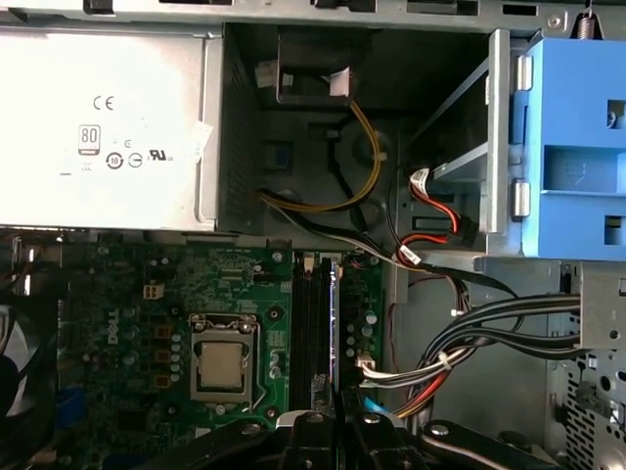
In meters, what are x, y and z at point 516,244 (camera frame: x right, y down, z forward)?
(0.079, 0.002, 0.149)

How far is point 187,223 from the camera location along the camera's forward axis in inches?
5.94

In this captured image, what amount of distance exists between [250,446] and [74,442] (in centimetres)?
27.2

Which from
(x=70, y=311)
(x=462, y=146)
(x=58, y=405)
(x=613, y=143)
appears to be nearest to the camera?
(x=613, y=143)

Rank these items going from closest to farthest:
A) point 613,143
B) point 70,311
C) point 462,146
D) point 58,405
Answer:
point 613,143 < point 462,146 < point 58,405 < point 70,311

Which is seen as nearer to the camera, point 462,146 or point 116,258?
point 462,146

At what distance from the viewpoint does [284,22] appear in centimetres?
14.5

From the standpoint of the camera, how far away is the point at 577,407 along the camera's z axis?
11.45 inches

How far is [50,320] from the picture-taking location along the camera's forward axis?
0.776 ft

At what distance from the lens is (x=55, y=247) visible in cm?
26.5

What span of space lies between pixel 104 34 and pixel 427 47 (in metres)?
0.131

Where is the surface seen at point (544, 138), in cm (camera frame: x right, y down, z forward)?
(8.5, -3.7, 14.1)

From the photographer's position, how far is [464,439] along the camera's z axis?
0.312ft

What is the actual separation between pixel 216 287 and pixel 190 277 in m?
0.021

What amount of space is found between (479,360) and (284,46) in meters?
0.283

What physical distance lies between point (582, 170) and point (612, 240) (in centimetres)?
2.8

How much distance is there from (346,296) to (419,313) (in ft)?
0.207

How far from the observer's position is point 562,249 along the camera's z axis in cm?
14.0

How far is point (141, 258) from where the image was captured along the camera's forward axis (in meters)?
0.292

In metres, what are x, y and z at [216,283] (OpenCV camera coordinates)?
(-0.072, 0.032, 0.292)

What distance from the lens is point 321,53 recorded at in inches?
6.02

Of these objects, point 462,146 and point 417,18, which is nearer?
point 417,18

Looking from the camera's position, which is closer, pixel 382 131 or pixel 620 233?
pixel 620 233
